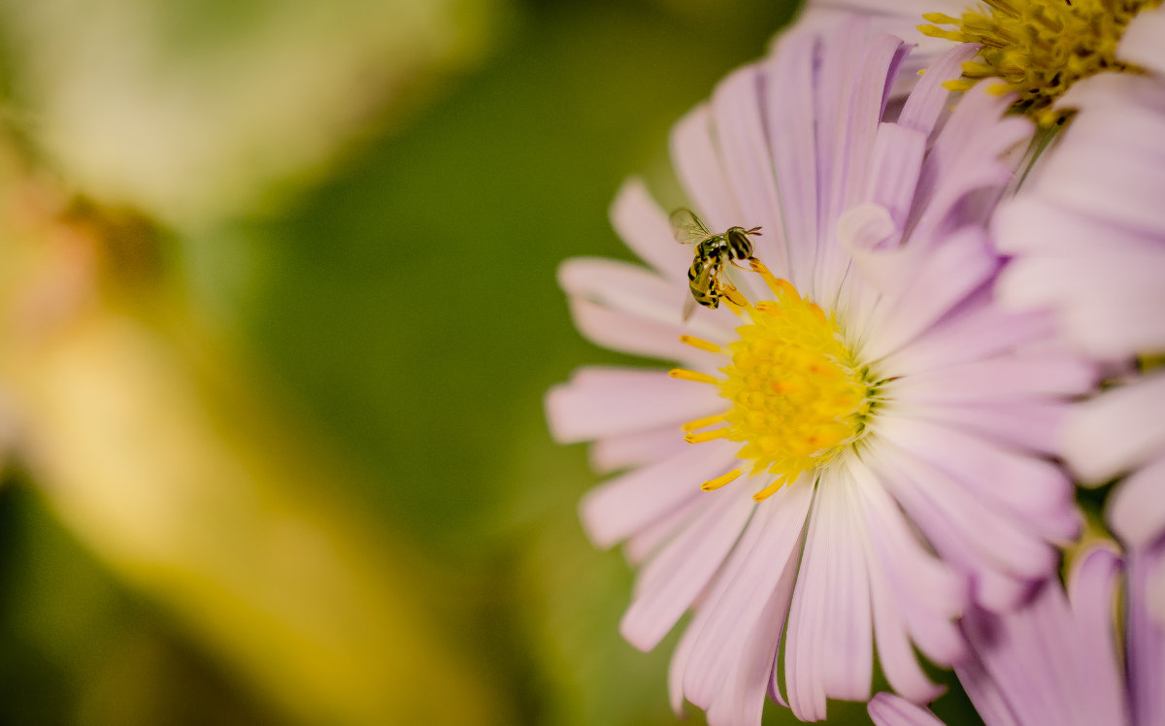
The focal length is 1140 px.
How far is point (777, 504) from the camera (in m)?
0.067
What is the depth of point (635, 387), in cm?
7.6
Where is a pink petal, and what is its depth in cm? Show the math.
Location: (794, 149)
Edges: (787, 35), (804, 291)
Size in pixels = √((804 - 787)² + (291 - 35)²) = 257 px
Actual size ≈ 1.5 cm
Distance = focal length · actual size / size in pixels = 1140 · 1.5 / 257 = 6.7 cm
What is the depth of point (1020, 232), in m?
0.049
